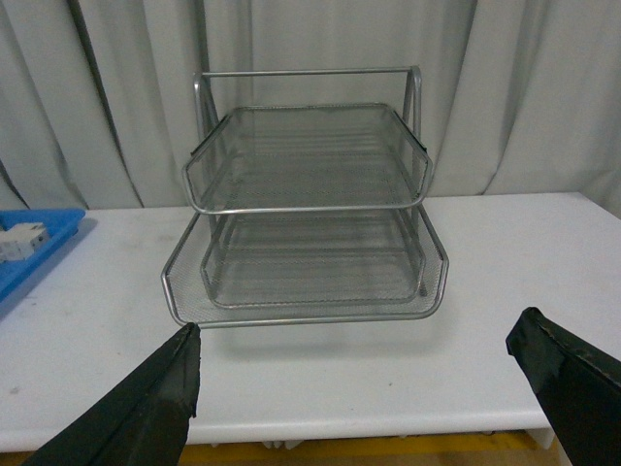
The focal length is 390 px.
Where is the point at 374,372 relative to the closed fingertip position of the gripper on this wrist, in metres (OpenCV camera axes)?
(0.059, 0.121, 0.310)

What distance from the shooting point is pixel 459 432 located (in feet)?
1.208

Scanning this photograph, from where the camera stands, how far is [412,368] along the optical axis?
0.413 m

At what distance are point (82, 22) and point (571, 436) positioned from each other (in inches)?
28.25

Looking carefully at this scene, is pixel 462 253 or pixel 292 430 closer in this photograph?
pixel 292 430

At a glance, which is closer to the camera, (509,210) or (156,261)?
(156,261)

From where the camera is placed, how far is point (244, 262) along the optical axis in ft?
1.898

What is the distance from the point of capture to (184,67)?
0.579 meters

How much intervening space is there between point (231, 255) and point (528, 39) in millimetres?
575

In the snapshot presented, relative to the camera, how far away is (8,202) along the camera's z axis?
0.725 metres

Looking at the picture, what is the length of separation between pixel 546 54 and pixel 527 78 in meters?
0.041

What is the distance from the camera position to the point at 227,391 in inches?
15.52

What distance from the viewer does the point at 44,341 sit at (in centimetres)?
45.8

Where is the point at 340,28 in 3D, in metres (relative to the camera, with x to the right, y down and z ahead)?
(0.044, -0.318, 0.585)

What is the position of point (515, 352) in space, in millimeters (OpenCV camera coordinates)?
(55, 31, 103)

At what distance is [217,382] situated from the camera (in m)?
0.403

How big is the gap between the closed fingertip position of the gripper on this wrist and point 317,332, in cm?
37.2

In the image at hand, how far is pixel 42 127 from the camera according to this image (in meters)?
0.636

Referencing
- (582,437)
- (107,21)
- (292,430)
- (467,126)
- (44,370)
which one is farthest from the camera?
(467,126)

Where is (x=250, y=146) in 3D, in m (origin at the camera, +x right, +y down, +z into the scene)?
(-0.105, -0.161, 0.678)

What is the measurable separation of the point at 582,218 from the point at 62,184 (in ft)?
3.053

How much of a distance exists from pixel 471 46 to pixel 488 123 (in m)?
0.137

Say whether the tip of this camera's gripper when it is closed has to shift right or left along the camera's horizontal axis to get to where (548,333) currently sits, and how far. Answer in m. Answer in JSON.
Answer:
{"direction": "right", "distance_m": 0.046}

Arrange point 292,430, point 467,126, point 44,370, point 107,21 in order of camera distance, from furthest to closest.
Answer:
point 467,126, point 107,21, point 44,370, point 292,430

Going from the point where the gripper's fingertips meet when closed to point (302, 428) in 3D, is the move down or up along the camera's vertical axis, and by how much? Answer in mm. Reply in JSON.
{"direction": "down", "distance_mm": 158}

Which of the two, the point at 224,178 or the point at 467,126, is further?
the point at 467,126

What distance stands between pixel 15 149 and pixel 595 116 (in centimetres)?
100.0
